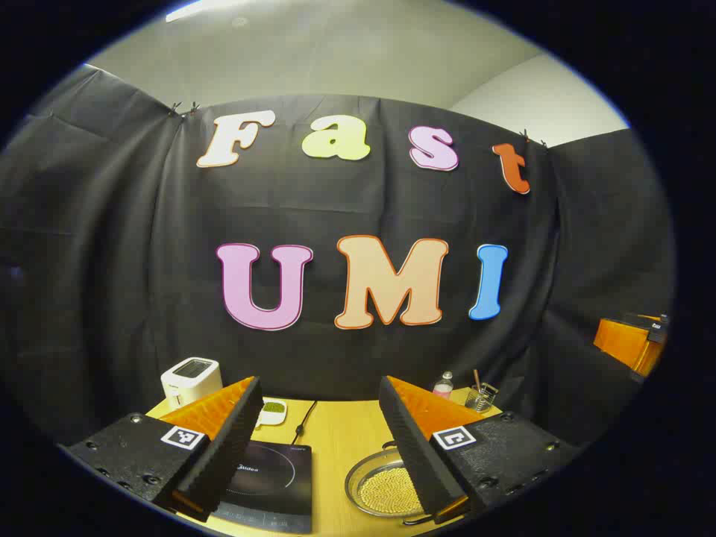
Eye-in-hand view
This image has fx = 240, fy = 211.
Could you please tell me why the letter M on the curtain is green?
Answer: The letter M is actually a light orange or peach colour, not green.
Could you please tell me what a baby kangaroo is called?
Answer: A joey
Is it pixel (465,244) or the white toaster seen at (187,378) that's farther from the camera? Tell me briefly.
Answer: The more distant is pixel (465,244).
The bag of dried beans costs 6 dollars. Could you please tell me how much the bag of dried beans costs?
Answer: The bag of dried beans costs 6 dollars.
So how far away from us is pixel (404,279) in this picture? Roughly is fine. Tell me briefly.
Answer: Approximately 70 centimetres.
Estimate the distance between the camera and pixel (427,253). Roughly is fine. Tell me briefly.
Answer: 72 centimetres from the camera.
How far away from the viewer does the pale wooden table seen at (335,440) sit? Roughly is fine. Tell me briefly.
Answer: It's about 48 centimetres away.
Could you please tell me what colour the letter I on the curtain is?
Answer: The letter I is blue.
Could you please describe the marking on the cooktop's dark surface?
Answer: The cooktop has a thin circular outline marked on its dark surface.
